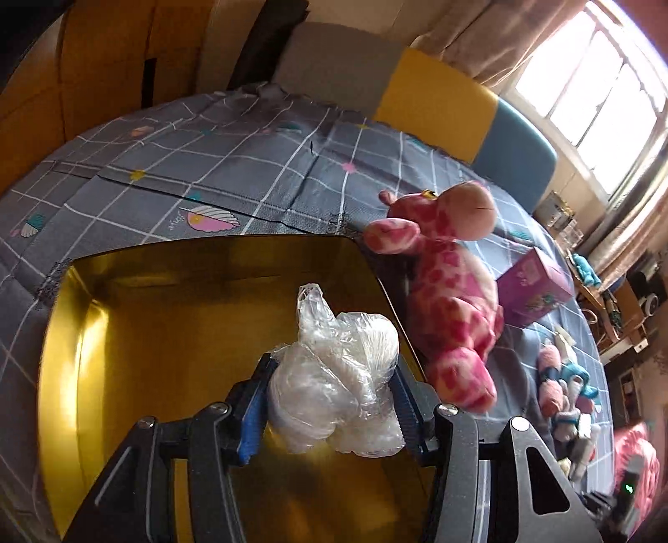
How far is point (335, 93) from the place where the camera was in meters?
0.645

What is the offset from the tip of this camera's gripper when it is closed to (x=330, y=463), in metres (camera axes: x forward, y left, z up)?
(0.030, 0.000, -0.093)

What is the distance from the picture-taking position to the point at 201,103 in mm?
469

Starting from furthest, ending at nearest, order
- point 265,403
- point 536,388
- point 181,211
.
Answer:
point 536,388
point 181,211
point 265,403

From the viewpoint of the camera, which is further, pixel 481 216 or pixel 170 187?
pixel 170 187

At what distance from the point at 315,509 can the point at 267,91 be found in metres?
0.949

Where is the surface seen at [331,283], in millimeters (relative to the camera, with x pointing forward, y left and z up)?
(248, 1, 8)

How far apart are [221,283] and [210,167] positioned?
0.225 meters

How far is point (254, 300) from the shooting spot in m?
0.221

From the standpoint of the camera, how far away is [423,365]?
0.201 metres

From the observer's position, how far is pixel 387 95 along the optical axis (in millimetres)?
629

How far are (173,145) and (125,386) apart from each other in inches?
16.26

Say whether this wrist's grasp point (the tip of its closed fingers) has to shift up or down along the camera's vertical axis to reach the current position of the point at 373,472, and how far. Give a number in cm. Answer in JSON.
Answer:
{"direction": "down", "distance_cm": 10.6}

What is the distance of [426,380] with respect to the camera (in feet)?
0.541

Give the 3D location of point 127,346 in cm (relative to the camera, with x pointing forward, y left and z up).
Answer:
(16.1, 17.1, -4.6)

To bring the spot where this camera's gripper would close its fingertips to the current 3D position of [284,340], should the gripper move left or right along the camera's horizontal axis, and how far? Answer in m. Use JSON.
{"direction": "left", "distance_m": 0.039}

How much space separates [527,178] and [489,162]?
0.193 meters

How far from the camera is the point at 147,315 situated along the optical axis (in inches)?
7.12

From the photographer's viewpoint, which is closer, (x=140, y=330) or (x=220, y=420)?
(x=220, y=420)

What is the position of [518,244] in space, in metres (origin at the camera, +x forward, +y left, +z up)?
(0.507, -0.463, 0.116)

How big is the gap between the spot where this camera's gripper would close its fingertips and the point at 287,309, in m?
0.104

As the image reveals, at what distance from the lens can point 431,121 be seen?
2.160ft

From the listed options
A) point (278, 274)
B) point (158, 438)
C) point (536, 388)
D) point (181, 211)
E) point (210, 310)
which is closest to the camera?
point (158, 438)

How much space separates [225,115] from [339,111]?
312 mm

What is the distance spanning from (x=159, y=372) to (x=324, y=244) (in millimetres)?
180

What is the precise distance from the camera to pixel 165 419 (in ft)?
0.467

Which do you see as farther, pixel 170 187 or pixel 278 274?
pixel 170 187
